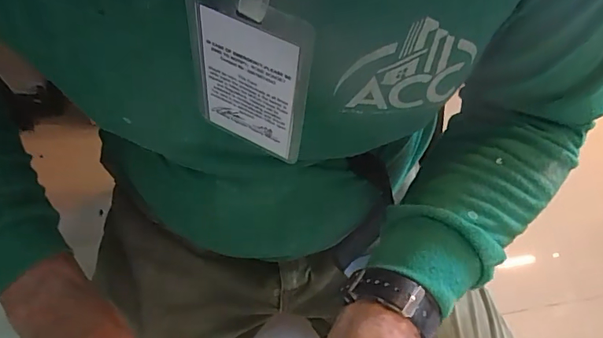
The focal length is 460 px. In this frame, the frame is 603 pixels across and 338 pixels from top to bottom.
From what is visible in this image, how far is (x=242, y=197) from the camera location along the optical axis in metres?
0.372

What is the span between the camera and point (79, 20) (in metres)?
0.227

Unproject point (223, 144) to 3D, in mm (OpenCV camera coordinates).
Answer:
(-53, -17, 309)

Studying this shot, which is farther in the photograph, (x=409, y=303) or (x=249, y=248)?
(x=249, y=248)

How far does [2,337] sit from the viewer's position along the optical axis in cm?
76.9

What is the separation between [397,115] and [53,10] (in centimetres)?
20.7

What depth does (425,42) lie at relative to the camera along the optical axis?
0.252 m

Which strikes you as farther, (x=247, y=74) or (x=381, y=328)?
(x=381, y=328)

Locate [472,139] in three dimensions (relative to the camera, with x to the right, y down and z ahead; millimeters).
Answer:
(126, -22, 347)

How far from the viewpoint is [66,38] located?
237 mm

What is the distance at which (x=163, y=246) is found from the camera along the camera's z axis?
1.542ft

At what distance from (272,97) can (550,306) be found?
92.8cm

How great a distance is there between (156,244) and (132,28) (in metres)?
0.288

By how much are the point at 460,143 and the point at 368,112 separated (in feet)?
0.314

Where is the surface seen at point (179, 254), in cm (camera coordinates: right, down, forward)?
(-12.8, 8.9, 46.9)

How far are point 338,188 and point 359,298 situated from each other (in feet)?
0.365

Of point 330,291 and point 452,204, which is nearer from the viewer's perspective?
point 452,204

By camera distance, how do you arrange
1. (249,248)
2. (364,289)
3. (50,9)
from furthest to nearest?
1. (249,248)
2. (364,289)
3. (50,9)

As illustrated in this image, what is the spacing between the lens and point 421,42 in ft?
0.821

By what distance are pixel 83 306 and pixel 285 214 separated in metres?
0.169

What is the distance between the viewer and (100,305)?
1.070 ft

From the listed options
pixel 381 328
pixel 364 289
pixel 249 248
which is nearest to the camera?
pixel 381 328

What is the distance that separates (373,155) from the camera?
1.257 ft
